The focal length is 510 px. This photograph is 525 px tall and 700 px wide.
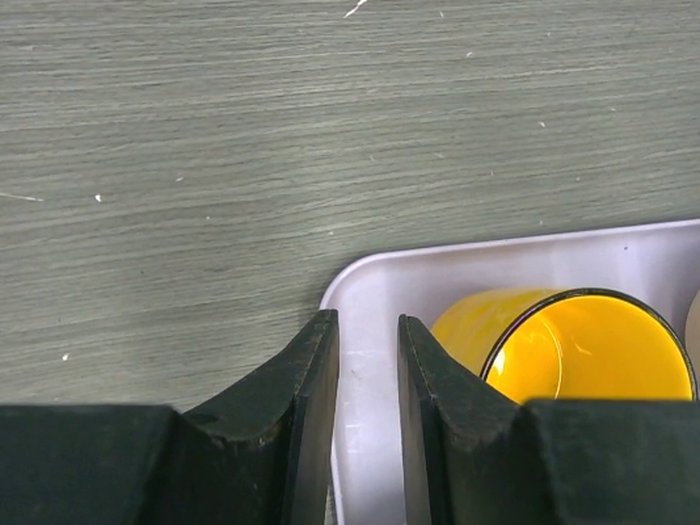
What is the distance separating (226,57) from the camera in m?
0.247

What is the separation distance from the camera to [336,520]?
0.246m

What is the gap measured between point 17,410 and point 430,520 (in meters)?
0.052

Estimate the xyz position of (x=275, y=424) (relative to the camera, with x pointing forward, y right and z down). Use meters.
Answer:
(0.069, -0.010, 0.022)

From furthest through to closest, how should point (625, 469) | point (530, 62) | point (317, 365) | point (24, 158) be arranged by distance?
point (530, 62), point (24, 158), point (317, 365), point (625, 469)

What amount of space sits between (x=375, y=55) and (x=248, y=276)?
0.127m

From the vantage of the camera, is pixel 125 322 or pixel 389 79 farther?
pixel 389 79

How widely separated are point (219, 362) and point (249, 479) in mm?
200

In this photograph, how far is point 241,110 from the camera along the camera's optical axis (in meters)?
0.248

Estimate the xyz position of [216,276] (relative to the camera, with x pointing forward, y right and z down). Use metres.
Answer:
(0.244, -0.062, 0.006)

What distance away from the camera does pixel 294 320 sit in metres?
0.248

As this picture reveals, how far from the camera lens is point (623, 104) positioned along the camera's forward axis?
279 mm

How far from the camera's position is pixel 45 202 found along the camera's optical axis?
23.3 cm

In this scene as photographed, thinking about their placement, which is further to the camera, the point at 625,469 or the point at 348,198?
the point at 348,198

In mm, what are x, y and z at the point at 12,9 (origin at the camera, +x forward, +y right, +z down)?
(234, -150, -112)

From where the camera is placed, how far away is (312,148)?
0.252 meters

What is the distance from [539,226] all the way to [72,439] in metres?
0.266

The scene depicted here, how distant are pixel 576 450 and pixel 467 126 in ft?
0.824

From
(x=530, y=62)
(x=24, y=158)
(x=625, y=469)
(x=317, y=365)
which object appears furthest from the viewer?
(x=530, y=62)

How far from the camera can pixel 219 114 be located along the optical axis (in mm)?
246

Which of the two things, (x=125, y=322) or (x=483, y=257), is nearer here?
(x=125, y=322)

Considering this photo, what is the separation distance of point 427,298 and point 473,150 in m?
0.081

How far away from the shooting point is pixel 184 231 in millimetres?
242
